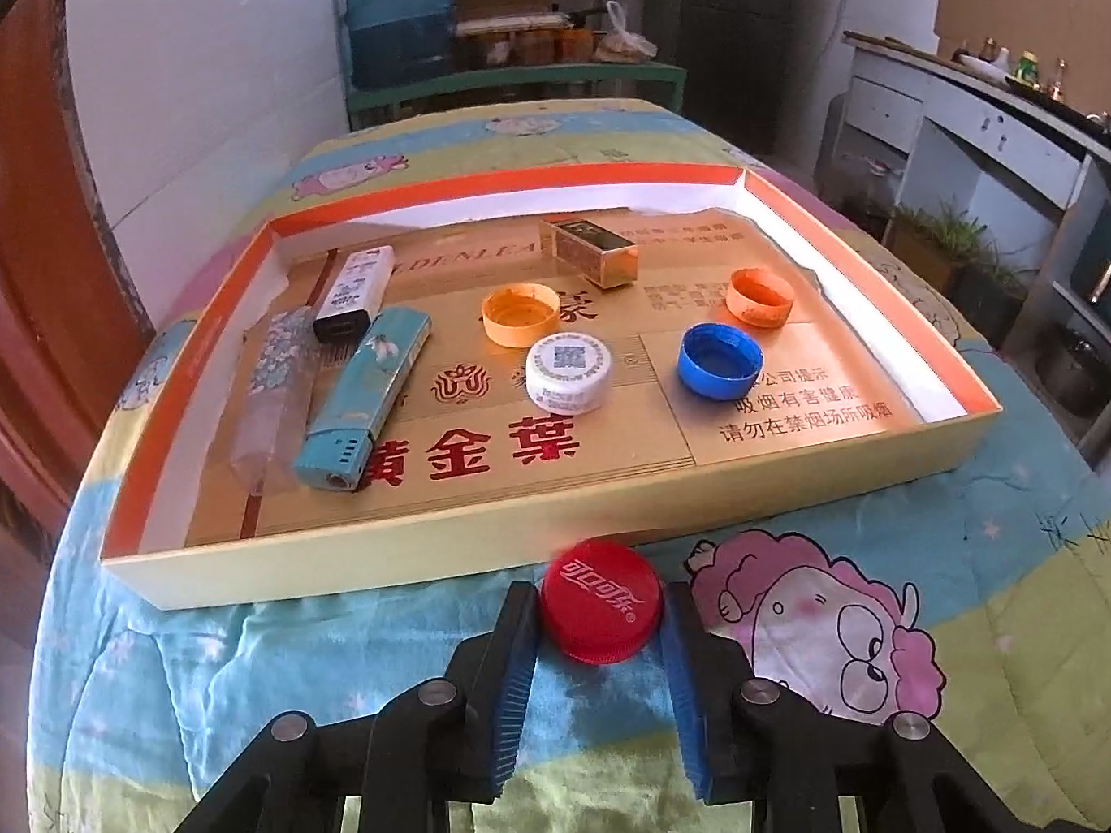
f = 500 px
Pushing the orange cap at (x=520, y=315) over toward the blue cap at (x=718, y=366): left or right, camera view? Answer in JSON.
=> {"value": "right"}
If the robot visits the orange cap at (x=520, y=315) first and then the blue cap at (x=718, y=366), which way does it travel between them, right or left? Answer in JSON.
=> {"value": "right"}
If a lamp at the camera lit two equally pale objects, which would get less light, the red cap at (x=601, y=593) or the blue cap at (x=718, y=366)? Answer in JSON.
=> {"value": "the blue cap"}
